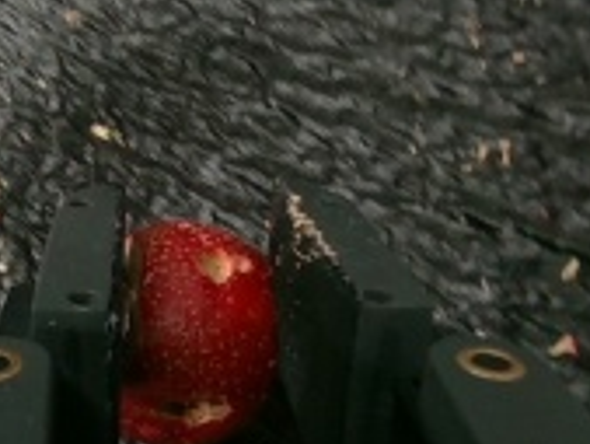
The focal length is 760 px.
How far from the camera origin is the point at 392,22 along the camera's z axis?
0.474ft

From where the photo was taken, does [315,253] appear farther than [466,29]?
No

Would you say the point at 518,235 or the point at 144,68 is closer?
the point at 518,235

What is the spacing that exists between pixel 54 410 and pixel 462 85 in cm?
9.3

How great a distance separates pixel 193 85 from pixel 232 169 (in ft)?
0.081

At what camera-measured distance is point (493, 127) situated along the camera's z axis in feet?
0.412

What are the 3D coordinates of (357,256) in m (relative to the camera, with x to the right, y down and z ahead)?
(0.006, 0.004, 0.086)

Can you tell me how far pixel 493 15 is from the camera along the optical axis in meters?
0.133

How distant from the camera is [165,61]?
16.7 cm

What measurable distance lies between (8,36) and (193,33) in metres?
0.056

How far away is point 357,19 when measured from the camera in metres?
0.149

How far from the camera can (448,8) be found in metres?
0.139

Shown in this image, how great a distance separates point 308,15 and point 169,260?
3.06 inches

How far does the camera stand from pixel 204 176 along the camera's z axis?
149 mm

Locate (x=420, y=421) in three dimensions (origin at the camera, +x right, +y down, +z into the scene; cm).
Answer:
(1.1, 1.8, 7.2)

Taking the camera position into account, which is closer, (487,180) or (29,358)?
(29,358)

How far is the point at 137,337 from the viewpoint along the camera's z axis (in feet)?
0.305
